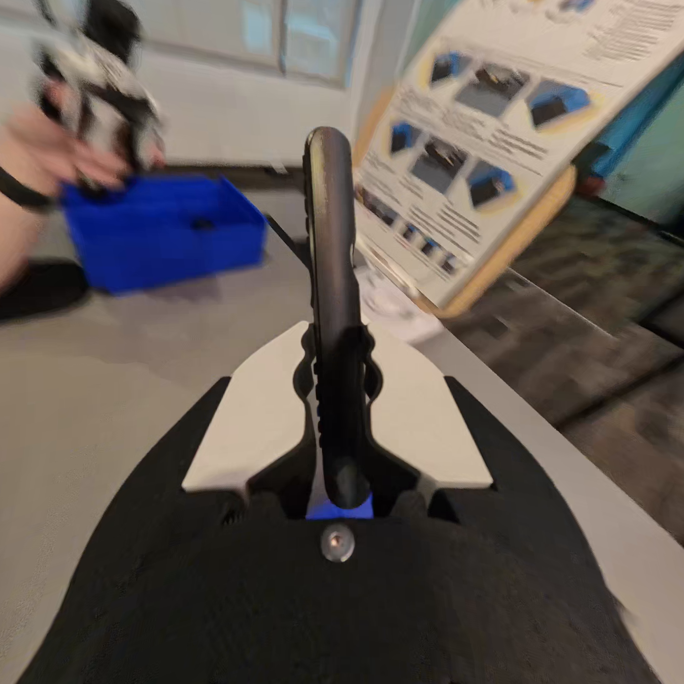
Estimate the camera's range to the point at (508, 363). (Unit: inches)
Roughly 66.1 in from the viewpoint.
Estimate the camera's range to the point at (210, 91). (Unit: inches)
Roughly 91.3 in from the viewpoint.
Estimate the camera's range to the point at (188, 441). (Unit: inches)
Roughly 2.9 in from the viewpoint.
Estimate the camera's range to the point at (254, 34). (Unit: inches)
Roughly 90.0 in from the viewpoint.
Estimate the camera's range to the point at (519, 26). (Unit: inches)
Roughly 13.6 in from the viewpoint.
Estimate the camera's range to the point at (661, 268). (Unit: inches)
Roughly 137.9 in from the viewpoint.
